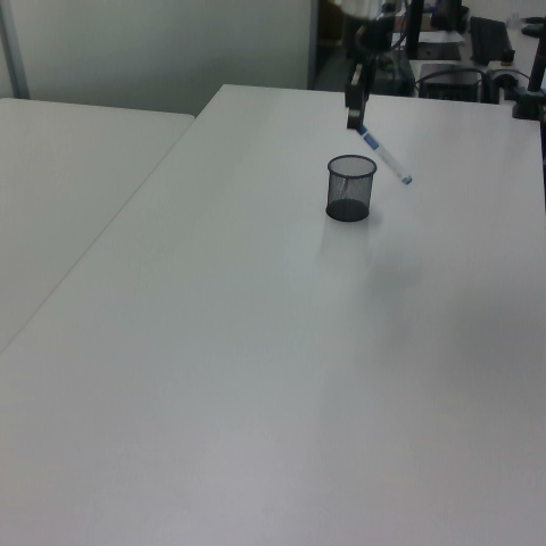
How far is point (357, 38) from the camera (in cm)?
102.1
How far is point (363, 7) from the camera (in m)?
0.988
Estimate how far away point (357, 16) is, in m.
1.012
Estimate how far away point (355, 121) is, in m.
1.108
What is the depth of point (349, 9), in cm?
100.4
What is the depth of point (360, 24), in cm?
101.2
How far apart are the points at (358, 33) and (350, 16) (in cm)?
3.2
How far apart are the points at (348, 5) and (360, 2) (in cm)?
2.0
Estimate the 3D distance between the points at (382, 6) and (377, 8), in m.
0.008
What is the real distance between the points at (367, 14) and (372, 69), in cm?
9.2
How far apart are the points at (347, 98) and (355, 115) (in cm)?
5.1
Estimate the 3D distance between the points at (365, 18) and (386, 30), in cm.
3.6
